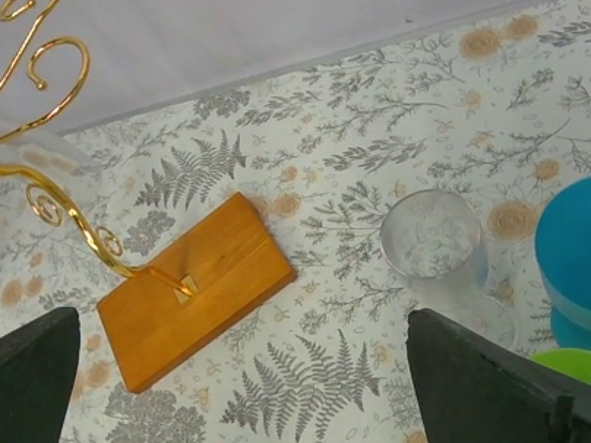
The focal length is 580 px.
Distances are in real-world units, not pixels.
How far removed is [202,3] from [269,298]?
0.33 meters

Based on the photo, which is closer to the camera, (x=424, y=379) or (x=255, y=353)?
(x=424, y=379)

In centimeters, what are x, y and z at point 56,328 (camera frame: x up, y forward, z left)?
(-2.5, 12.7, 5.5)

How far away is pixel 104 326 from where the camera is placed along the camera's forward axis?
619 millimetres

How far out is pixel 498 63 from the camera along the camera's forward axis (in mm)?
594

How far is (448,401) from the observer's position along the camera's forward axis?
12.1 centimetres

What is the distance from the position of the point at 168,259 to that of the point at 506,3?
45.0cm

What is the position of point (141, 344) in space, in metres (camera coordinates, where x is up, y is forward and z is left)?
(-0.130, 0.591, 0.164)

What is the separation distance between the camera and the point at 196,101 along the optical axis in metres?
0.74

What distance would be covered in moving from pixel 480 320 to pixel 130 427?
362 mm

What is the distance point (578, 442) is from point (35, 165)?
0.83 metres

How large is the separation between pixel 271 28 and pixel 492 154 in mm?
286

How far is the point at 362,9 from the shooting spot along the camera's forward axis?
642 millimetres

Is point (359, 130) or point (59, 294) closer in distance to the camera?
point (359, 130)

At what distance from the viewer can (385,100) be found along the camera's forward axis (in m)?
0.63

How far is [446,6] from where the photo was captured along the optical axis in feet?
2.10

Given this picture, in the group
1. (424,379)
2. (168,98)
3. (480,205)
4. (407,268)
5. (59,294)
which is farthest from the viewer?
(168,98)

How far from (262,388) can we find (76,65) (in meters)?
0.47

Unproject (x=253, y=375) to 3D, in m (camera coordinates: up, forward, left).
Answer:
(-0.150, 0.550, 0.041)

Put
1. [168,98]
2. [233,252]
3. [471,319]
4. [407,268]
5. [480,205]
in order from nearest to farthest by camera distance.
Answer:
[407,268] < [471,319] < [480,205] < [233,252] < [168,98]

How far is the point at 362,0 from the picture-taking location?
0.63 m

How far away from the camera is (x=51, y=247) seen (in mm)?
735

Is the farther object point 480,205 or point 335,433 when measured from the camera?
point 480,205
